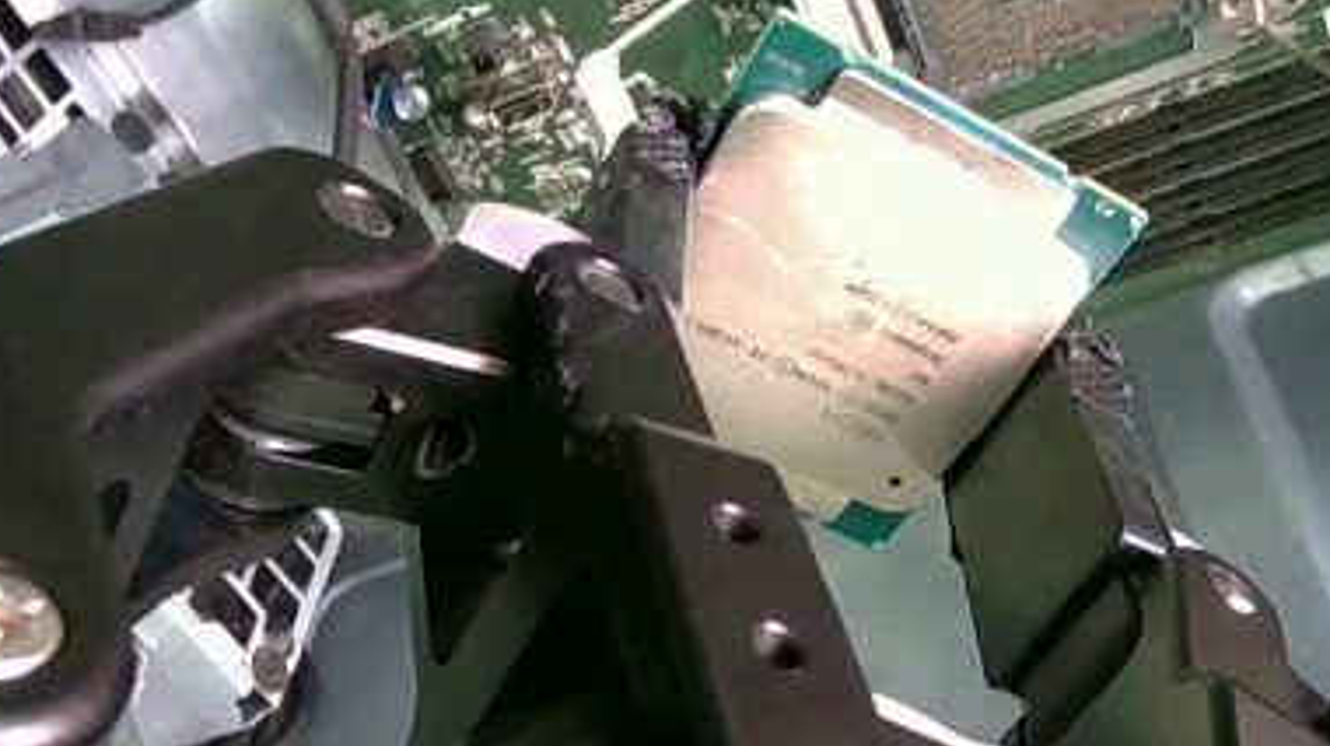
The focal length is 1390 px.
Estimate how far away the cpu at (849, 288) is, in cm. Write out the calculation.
Real size ≈ 4.2 cm
Opposite edges: (691, 198), (1020, 385)
Size in pixels = √((1020 − 691)² + (385 − 198)²) = 378 px
Depth = focal length × real size / size in pixels = 1390 × 4.2 / 378 = 15.4 cm
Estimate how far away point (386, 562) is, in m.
0.379
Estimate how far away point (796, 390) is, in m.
0.152
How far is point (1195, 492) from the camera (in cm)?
27.9
